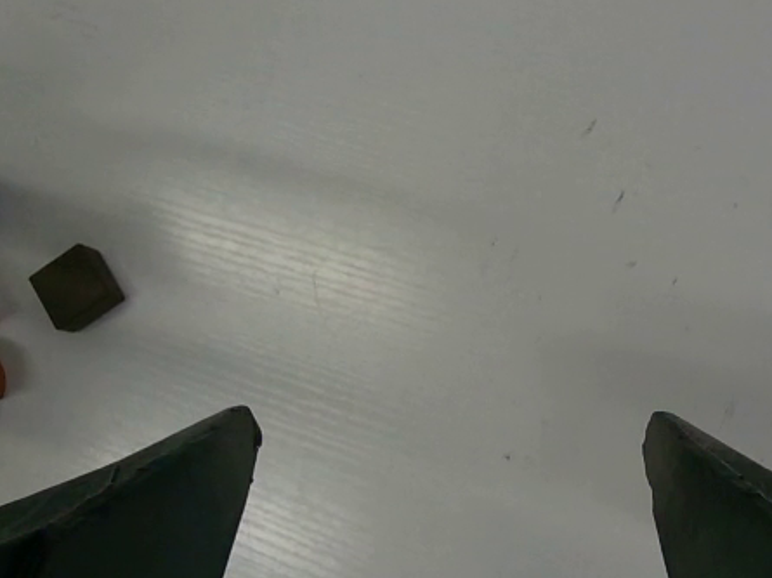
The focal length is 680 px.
estimated width of the dark cube - 34 mm
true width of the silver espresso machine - no silver espresso machine in view
